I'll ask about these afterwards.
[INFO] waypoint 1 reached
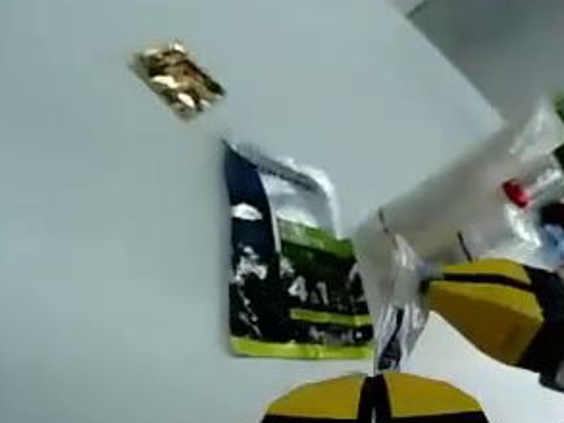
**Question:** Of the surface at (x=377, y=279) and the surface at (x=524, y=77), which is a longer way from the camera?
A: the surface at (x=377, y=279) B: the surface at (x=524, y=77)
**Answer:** B

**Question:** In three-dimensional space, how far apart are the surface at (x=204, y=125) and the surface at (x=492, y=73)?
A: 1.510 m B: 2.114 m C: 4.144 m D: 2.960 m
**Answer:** D

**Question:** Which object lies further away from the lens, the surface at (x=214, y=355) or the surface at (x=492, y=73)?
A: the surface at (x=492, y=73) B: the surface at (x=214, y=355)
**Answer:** A

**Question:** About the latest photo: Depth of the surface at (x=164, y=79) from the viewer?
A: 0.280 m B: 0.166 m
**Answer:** A

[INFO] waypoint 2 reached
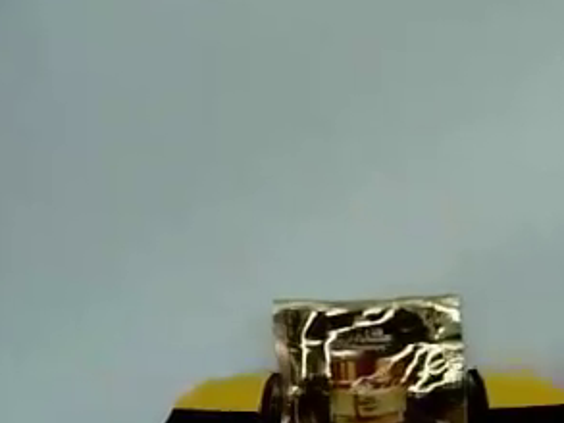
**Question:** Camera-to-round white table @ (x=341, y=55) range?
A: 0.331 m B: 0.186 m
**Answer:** B

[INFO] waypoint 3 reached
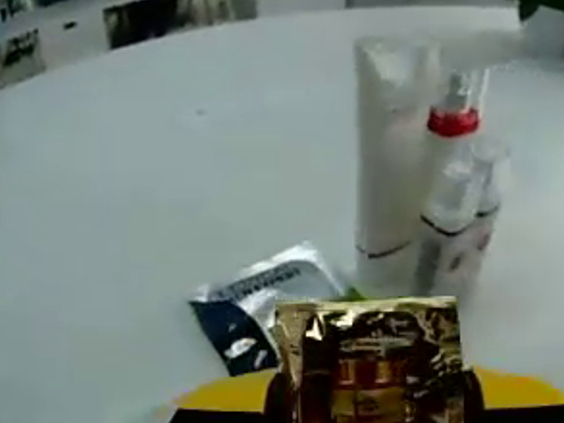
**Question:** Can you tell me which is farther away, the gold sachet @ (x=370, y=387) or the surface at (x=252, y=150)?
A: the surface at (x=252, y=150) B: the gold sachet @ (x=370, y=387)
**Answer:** A

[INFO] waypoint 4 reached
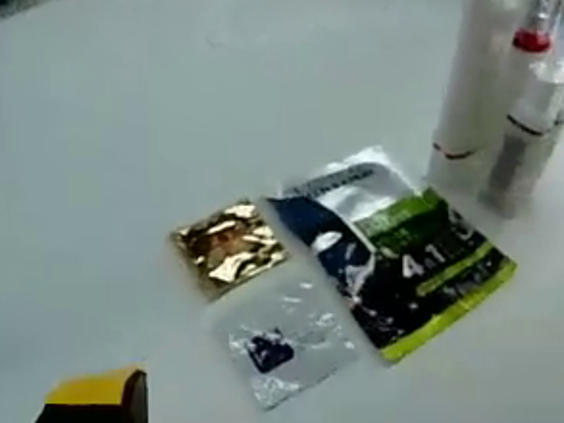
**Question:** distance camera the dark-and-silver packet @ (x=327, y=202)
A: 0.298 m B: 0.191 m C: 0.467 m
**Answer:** A

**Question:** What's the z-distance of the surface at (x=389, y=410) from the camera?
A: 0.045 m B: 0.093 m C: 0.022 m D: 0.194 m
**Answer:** D

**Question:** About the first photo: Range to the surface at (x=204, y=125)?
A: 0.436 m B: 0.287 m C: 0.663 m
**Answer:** B

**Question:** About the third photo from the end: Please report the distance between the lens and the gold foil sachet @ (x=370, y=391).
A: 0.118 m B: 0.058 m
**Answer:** A

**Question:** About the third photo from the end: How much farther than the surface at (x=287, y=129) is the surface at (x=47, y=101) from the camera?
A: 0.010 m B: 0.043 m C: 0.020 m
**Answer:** B

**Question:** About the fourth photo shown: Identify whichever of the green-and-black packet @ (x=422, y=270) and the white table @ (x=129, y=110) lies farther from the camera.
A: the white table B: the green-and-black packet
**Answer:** A

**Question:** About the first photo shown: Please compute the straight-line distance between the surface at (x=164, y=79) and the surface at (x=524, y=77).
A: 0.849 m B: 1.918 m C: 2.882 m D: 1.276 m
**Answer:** C

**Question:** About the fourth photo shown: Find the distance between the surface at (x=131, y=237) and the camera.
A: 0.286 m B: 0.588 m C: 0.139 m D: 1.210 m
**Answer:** A

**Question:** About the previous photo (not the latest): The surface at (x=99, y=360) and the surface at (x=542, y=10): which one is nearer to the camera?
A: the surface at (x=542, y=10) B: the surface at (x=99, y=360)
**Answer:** B

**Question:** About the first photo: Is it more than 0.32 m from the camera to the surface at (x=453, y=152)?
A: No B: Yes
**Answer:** B

